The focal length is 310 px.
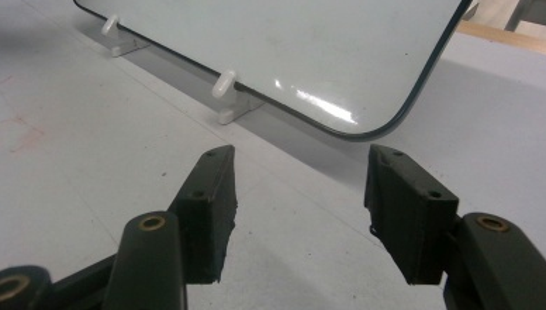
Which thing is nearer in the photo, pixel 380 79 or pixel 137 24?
pixel 380 79

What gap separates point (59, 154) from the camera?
0.213 meters

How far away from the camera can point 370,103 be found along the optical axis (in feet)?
0.568

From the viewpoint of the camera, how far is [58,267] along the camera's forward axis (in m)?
0.155

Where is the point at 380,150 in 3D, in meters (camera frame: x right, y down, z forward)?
(0.034, -0.002, 0.095)

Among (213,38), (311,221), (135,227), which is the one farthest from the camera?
(213,38)

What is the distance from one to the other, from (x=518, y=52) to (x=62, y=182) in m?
0.417

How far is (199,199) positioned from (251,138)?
0.152m

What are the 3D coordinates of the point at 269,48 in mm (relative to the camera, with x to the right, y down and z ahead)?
(-2, -73, 210)

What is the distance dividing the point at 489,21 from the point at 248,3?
2223 mm

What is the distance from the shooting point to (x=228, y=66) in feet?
0.734

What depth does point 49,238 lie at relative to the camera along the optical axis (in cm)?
16.6

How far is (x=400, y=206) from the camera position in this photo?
0.263 ft

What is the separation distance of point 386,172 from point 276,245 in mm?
91

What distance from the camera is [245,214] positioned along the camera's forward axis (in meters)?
0.175

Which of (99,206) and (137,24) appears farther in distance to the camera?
(137,24)

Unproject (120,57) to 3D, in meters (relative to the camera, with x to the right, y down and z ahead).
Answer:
(-0.157, -0.101, 0.313)

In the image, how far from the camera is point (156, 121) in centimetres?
23.6

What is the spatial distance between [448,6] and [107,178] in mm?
225

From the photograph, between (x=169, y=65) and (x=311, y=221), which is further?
(x=169, y=65)

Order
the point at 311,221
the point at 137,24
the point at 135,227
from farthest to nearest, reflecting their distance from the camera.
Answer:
the point at 137,24, the point at 311,221, the point at 135,227

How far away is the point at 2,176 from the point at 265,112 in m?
0.183

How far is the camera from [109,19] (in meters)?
0.297
